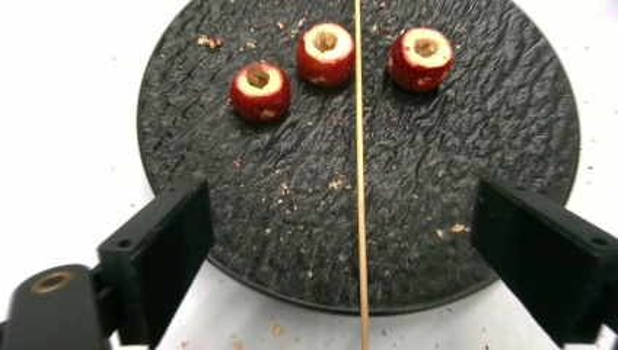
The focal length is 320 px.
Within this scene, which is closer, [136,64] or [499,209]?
[499,209]

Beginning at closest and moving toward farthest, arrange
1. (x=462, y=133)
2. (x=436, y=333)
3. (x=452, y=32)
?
(x=436, y=333) → (x=462, y=133) → (x=452, y=32)

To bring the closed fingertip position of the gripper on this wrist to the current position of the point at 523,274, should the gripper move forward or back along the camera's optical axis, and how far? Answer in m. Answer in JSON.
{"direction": "back", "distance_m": 0.035}

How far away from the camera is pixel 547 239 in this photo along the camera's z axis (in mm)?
69

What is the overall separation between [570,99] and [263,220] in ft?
0.51

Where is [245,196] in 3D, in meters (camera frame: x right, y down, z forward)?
(-0.028, 0.010, 0.140)

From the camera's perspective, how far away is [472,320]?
5.27 inches

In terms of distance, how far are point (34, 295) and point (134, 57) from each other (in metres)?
0.17

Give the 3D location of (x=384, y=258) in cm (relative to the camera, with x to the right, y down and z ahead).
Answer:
(3.1, 3.4, 12.8)

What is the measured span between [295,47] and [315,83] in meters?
0.03

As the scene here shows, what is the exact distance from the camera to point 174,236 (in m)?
0.07

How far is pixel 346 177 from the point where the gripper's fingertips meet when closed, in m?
0.04

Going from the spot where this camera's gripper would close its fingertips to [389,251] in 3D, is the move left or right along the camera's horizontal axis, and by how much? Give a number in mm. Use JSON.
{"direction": "right", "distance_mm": 23}

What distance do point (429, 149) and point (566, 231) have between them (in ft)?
0.30

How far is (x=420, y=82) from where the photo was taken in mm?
157

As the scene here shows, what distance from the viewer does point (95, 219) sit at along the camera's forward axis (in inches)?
5.97

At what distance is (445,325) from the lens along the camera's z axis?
133 millimetres

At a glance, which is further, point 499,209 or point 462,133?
point 462,133

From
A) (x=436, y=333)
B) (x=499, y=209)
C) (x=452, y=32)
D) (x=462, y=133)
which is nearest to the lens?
(x=499, y=209)

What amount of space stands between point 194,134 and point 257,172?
0.117 ft

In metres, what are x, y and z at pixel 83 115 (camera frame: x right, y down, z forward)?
(-0.125, -0.033, 0.174)

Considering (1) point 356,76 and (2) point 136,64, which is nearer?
(1) point 356,76

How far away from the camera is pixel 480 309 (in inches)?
5.33

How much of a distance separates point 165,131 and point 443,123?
13.6 cm

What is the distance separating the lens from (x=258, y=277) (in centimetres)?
12.0

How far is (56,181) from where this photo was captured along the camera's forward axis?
0.522 ft

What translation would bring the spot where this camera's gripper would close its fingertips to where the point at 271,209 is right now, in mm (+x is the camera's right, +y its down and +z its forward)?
(-26, 9, 26)
